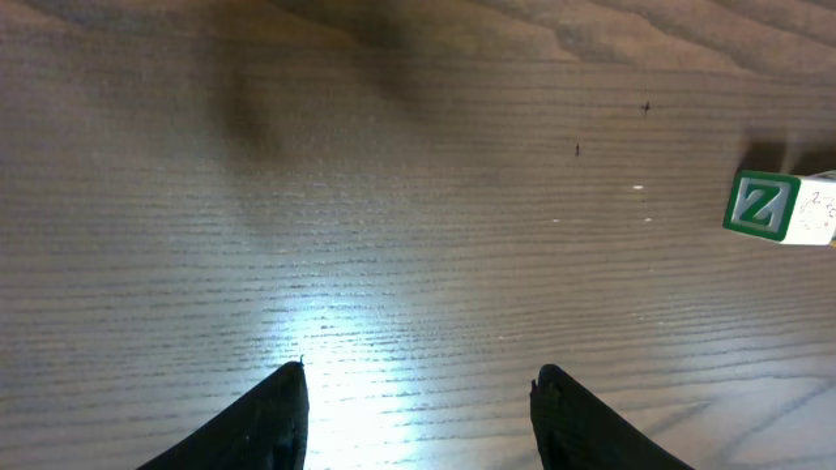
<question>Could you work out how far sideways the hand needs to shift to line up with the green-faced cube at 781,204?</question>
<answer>16.3 centimeters right.</answer>
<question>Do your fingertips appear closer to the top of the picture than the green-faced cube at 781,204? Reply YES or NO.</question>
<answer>NO.</answer>
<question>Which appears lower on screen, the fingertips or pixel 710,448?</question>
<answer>Pixel 710,448.</answer>
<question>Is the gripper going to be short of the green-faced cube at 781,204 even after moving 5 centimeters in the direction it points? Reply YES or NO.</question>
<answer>YES</answer>
